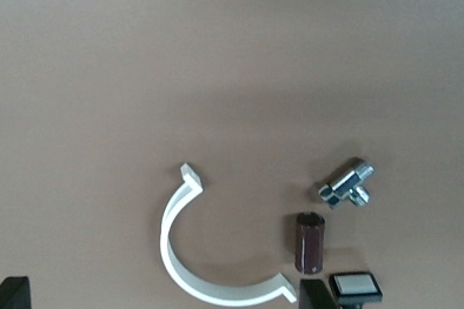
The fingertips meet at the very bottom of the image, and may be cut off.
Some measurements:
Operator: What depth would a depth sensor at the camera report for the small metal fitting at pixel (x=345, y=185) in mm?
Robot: 461 mm
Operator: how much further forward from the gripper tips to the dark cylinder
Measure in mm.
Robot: 301 mm
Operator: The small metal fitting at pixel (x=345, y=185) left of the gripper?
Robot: No
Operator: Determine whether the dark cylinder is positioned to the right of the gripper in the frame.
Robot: Yes
